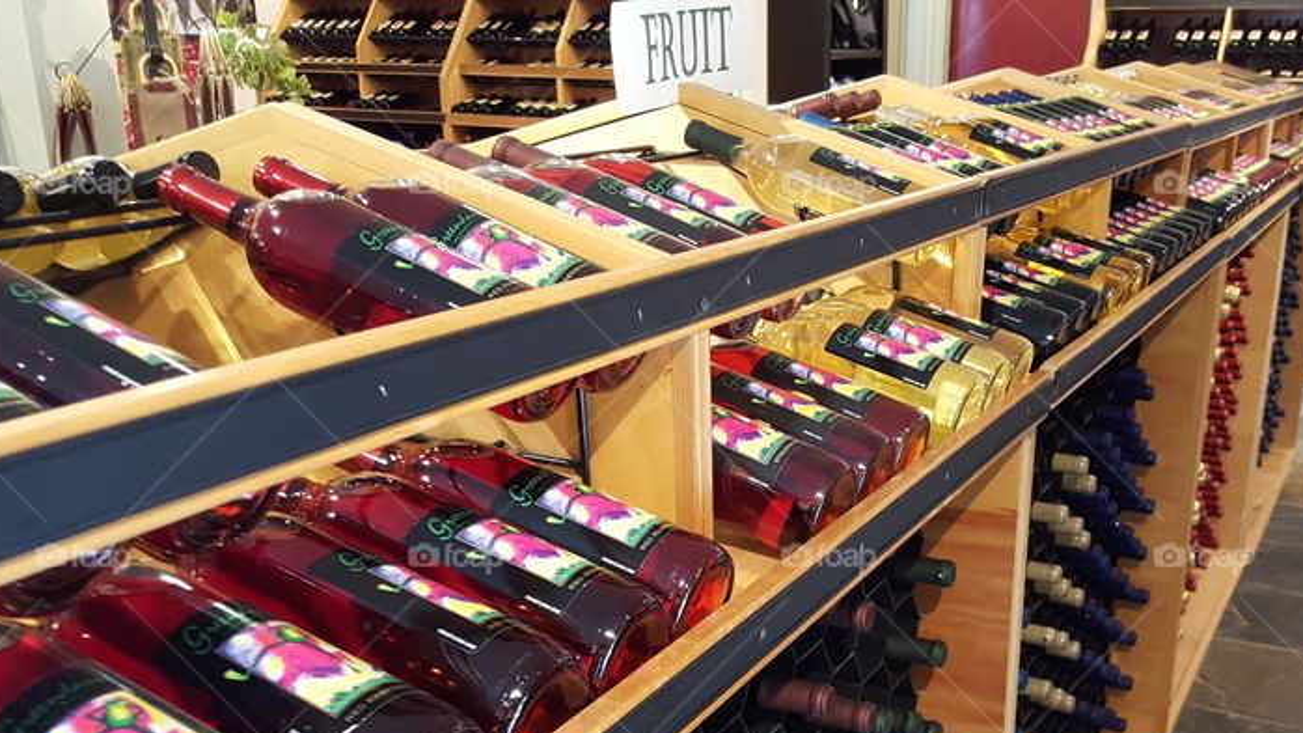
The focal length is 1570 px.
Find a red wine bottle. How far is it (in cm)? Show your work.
Pixel: (394, 623)
Endpoints: (159, 530), (584, 705)
Span in pixels = sqrt((584 - 159)**2 + (705 - 530)**2) = 460 px
Real span ~ 22.4 cm
Distance = focal length * real span / span in pixels = 1570 * 22.4 / 460 = 76.5 cm
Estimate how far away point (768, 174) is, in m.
1.163
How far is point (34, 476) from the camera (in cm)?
55.0
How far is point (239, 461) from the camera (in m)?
0.600
